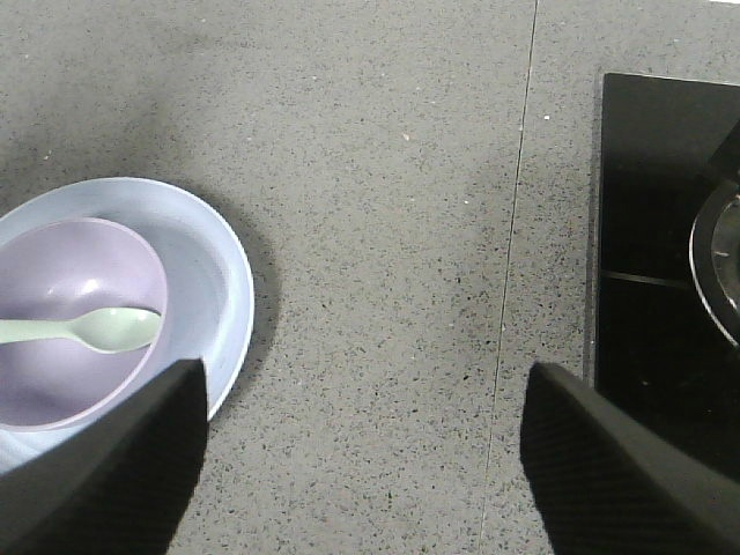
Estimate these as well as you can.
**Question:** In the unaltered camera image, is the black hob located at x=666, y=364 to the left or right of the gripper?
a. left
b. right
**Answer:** b

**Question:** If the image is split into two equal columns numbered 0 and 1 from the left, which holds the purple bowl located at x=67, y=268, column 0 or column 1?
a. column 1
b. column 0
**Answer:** b

